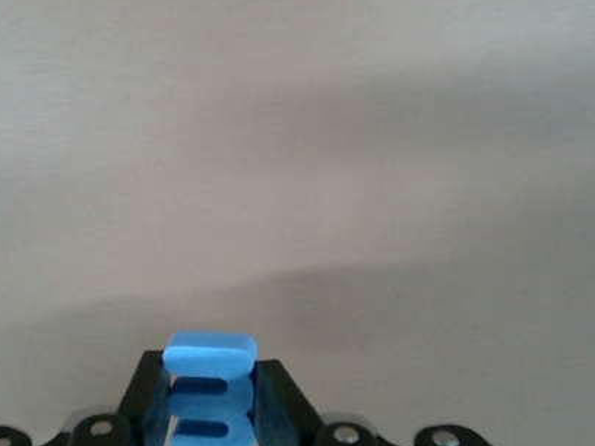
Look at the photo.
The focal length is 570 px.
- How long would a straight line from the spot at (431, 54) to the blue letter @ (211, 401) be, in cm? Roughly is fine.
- About 14 cm.
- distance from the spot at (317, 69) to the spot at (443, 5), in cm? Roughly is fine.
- About 5 cm.
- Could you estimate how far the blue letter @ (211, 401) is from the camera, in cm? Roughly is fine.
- About 15 cm.
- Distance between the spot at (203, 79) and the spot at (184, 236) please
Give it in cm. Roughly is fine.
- About 6 cm.
